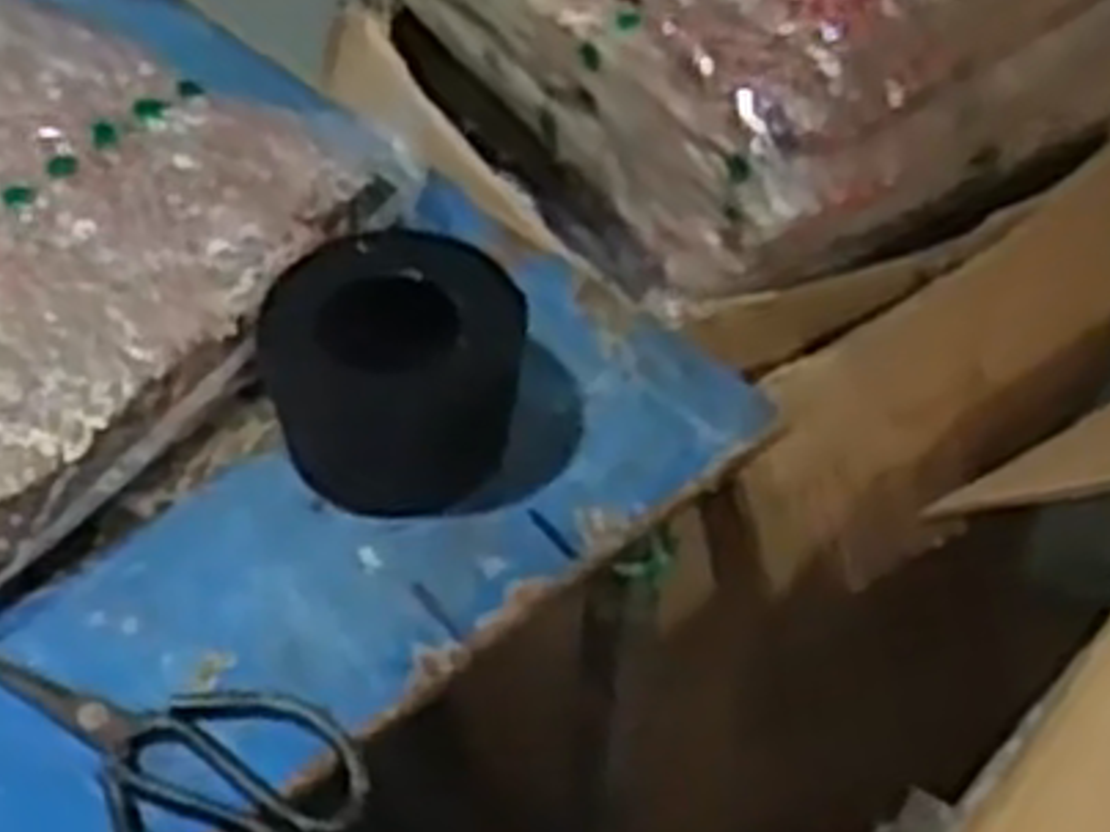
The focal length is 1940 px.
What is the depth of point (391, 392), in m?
0.818
